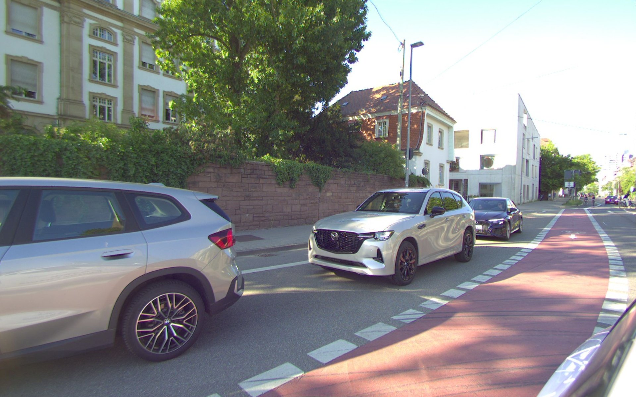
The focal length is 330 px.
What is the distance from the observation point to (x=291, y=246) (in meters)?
9.46

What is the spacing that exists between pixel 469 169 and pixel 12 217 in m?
48.2

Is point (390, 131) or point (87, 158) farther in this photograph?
point (390, 131)

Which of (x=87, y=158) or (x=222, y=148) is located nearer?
(x=87, y=158)

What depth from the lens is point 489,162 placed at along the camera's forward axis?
46.8m

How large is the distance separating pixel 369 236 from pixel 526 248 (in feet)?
20.8

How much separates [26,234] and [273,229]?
30.9 feet

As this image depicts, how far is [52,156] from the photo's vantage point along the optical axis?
802 centimetres

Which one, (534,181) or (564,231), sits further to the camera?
(534,181)

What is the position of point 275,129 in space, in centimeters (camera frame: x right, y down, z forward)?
(-164, -266, 1403)

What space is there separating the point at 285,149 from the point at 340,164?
331 centimetres

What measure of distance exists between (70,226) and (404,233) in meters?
4.64

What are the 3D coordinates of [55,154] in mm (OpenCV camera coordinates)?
(-6343, -962, 8085)

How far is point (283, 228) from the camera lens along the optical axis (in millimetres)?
12146

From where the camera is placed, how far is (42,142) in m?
7.91

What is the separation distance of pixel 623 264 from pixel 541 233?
5.41 m

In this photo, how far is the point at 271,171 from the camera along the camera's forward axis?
12.4 m

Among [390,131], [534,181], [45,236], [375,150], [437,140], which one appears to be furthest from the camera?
[534,181]

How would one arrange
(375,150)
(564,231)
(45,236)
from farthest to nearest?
(375,150)
(564,231)
(45,236)

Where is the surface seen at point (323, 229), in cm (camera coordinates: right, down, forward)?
(18, 61, 598)

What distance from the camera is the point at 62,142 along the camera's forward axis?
26.8 feet

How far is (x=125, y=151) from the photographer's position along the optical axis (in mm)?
8832

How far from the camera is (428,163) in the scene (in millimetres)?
27915
